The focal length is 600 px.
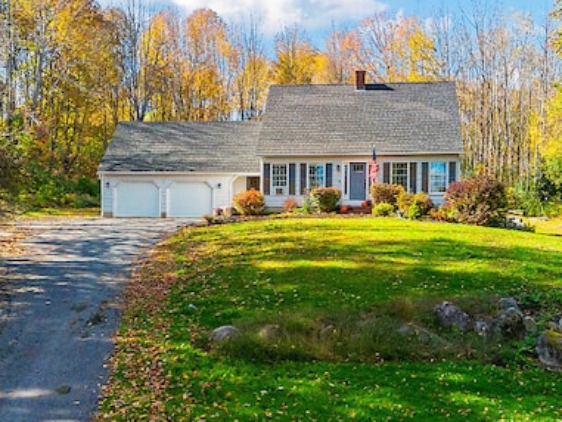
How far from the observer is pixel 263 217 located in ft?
80.1

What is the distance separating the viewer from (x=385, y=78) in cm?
4454

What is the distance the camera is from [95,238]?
1967 centimetres

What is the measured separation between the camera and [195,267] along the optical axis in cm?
1406

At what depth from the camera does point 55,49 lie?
3927 centimetres

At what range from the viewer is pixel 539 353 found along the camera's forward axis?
8.42 m

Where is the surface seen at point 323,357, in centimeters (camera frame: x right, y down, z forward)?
(61, 207, 835)

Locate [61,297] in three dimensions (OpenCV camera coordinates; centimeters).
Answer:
(-433, 171, 1190)

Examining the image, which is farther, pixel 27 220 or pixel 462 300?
pixel 27 220

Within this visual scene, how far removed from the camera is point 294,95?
32.5 m

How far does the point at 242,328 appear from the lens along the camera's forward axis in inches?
360

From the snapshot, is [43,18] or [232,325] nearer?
[232,325]

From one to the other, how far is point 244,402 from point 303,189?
2215 centimetres

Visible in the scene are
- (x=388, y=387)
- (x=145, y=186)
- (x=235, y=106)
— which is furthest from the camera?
(x=235, y=106)

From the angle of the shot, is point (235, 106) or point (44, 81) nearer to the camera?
point (44, 81)

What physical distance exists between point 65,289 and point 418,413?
330 inches

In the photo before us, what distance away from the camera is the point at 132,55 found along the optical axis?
45840 millimetres

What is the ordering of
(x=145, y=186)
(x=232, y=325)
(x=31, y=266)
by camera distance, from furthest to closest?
1. (x=145, y=186)
2. (x=31, y=266)
3. (x=232, y=325)

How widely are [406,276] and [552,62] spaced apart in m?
37.2

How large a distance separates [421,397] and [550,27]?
41914 mm

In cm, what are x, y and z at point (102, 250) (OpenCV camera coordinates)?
(-512, 113, 1729)

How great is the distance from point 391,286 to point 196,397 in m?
5.44

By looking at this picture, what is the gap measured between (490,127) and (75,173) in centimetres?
2921
